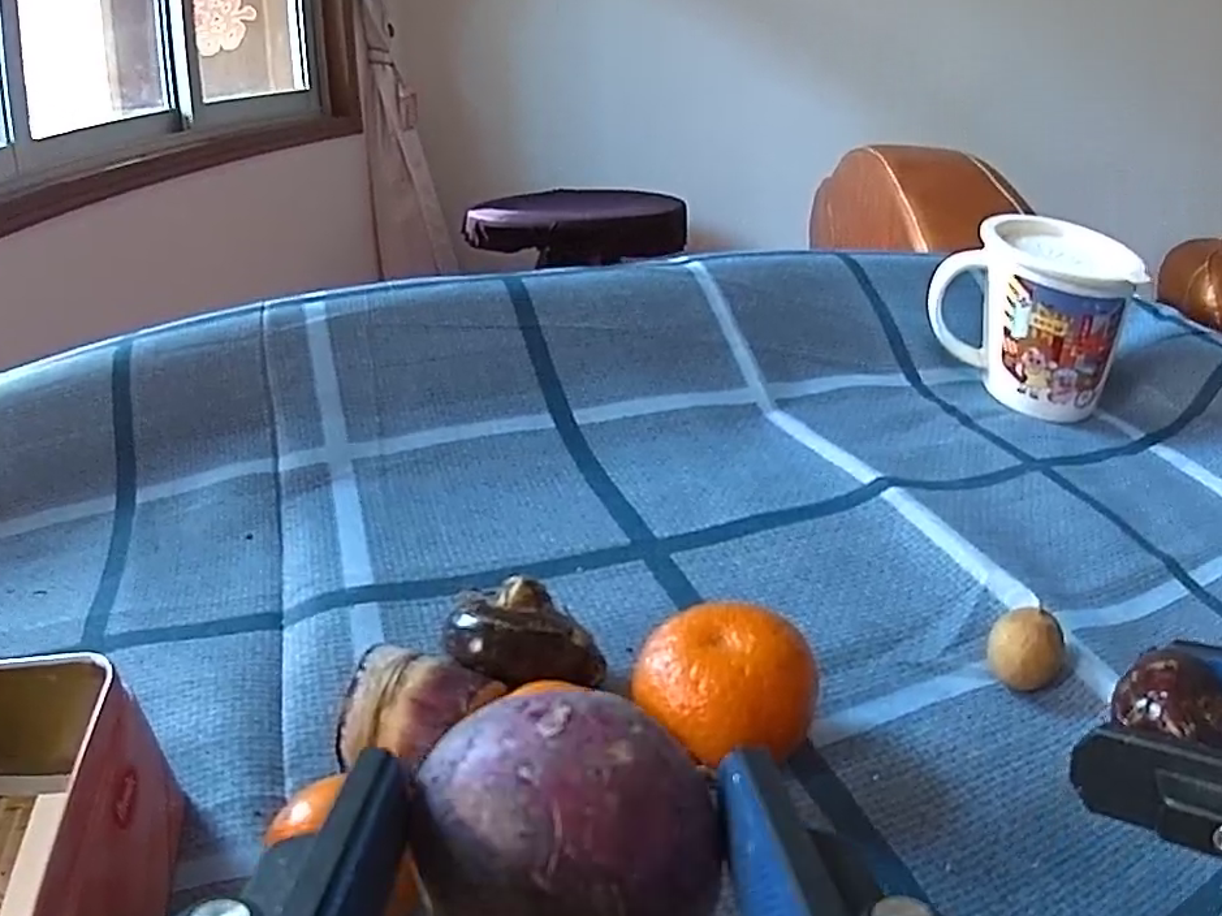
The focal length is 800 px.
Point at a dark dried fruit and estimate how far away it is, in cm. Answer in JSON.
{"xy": [508, 635], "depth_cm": 20.5}
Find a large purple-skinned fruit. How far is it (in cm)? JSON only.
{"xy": [566, 828], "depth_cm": 10.2}
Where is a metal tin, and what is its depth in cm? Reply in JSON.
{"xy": [60, 711], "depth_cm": 18.1}
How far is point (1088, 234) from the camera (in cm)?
36.5
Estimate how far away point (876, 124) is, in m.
2.02
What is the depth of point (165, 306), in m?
1.43
